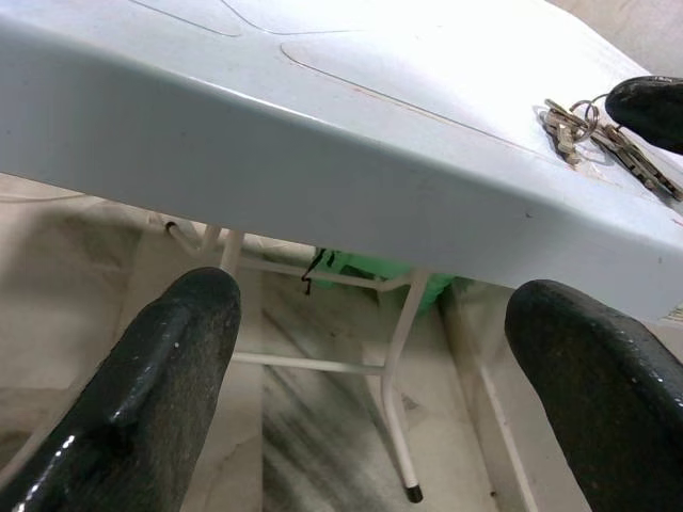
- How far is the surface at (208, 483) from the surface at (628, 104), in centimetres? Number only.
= 78.6
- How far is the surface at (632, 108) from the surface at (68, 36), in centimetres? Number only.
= 25.1
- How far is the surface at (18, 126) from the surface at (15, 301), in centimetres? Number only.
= 90.1
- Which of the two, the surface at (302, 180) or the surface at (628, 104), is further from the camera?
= surface at (628, 104)
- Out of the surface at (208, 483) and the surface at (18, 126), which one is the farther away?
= surface at (208, 483)
